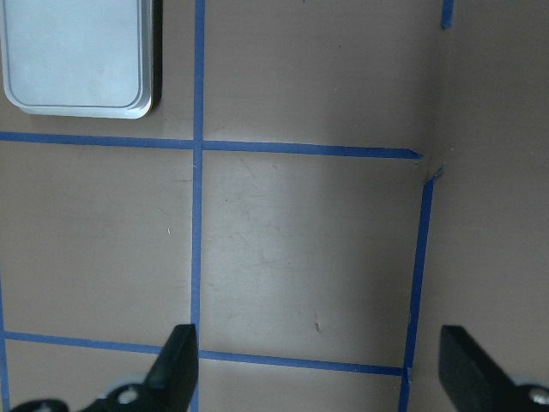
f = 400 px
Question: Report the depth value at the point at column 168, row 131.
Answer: 42 cm.

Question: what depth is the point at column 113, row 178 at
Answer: 43 cm.

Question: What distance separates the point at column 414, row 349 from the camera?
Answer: 43 cm.

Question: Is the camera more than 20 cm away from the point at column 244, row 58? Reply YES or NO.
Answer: YES.

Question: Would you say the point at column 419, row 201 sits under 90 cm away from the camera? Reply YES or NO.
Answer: YES.

